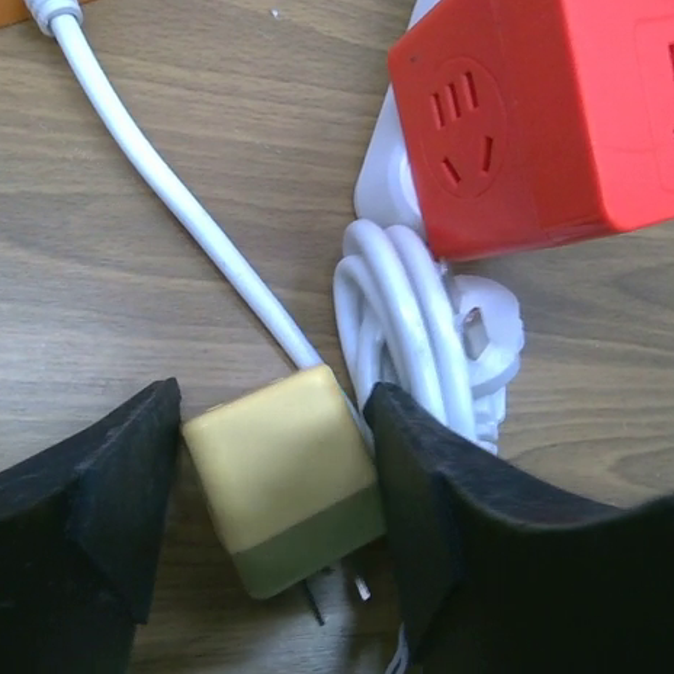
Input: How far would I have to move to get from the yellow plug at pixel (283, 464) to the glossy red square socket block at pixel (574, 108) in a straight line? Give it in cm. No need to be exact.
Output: 9 cm
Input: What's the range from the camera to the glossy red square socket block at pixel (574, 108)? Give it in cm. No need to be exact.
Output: 10 cm
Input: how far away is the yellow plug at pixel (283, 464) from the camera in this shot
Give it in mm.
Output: 128 mm
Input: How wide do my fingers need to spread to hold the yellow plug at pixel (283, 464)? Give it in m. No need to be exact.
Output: 0.04 m
